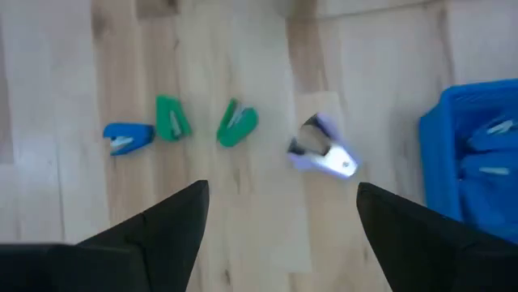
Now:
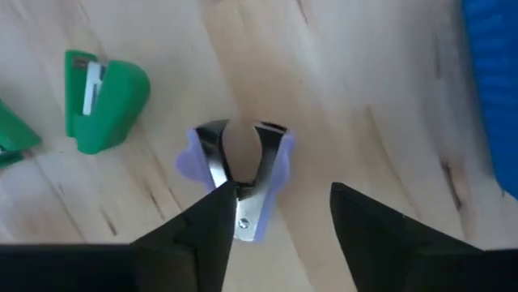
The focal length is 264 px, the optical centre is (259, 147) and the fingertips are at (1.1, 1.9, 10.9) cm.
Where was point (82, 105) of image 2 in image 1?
[228, 122]
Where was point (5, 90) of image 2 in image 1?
[184, 103]
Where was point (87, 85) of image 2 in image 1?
[234, 114]
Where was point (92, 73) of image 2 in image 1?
[238, 110]
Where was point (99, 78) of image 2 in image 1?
[241, 113]
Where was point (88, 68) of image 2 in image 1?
[238, 107]
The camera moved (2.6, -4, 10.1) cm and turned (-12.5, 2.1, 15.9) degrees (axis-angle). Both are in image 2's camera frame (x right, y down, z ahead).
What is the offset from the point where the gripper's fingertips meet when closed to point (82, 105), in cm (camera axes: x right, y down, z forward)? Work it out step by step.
In image 1: (228, 122)
Lens distortion: small
Without the rotation = (228, 122) rotated by (12.5, -2.1, -15.9) degrees = (203, 74)
Disparity in x = 203 - 82 = 121 px
Pixels from centre = 203 - 259 = -56 px
Depth = (focal length * move right - pixels from centre * move ahead) / disparity = (264 * 2.6 - (-56) * 10.1) / 121 = (686.4 - (-565.6)) / 121 = 1252 / 121 = 10.3 cm
Right of the camera = (x - centre x) * depth / focal length = (82 - 259) * 10.3 / 264 = -6.9 cm
Down from the camera = (y - centre y) * depth / focal length = (105 - 147) * 10.3 / 264 = -1.6 cm
From the fingertips = (right, down, depth) - fingertips = (-6.9, -1.6, 10.3) - (1.1, 1.9, 10.9) = (-8.0, -3.5, -0.6) cm
Between the fingers? no
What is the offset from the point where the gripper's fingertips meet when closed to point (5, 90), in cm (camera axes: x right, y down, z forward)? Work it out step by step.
In image 1: (184, 103)
Lens distortion: small
Without the rotation = (184, 103) rotated by (12.5, -2.1, -15.9) degrees = (151, 66)
Disparity in x = 151 - 5 = 146 px
Pixels from centre = 151 - 259 = -108 px
Depth = (focal length * move right - pixels from centre * move ahead) / disparity = (264 * 2.6 - (-108) * 10.1) / 146 = (686.4 - (-1090.8)) / 146 = 1777.2 / 146 = 12.2 cm
Right of the camera ~ -11.9 cm
Down from the camera ~ -2.7 cm
From the fingertips = (right, down, depth) - fingertips = (-11.9, -2.7, 12.2) - (1.1, 1.9, 10.9) = (-13.0, -4.6, 1.3) cm
Between the fingers? no
